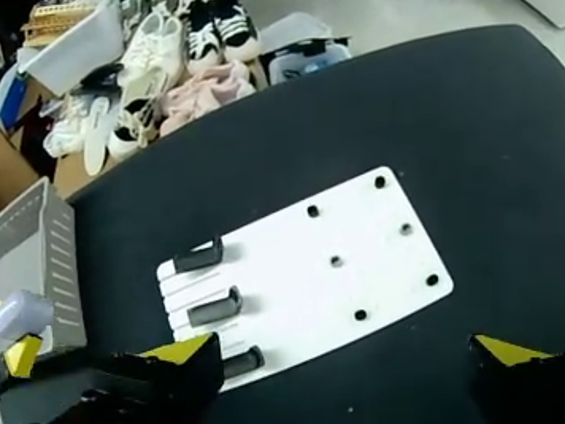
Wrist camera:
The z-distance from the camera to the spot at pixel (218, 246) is 344mm.
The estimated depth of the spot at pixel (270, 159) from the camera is 413mm.
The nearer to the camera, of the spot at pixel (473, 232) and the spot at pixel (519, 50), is the spot at pixel (473, 232).
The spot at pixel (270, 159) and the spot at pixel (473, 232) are 256mm apart.
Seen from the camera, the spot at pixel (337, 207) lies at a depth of 361mm.
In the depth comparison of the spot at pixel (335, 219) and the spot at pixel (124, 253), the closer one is the spot at pixel (335, 219).
